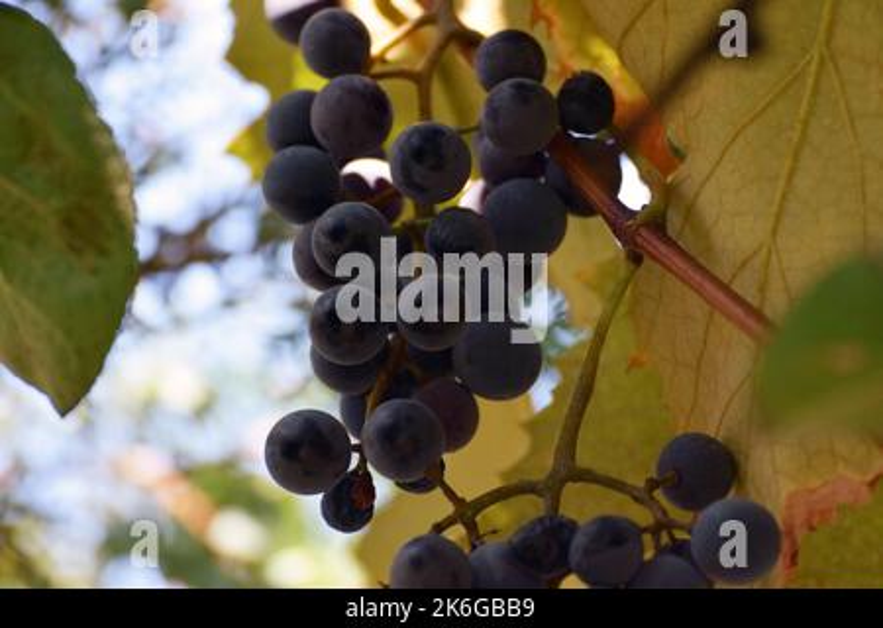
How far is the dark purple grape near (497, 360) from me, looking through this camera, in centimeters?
39.4
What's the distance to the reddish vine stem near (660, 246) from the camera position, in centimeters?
38.2
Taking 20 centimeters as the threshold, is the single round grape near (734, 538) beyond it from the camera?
yes
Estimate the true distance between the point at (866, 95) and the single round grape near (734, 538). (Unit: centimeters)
9.7
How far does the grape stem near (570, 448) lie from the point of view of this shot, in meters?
0.371
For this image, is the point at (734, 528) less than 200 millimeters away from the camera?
no
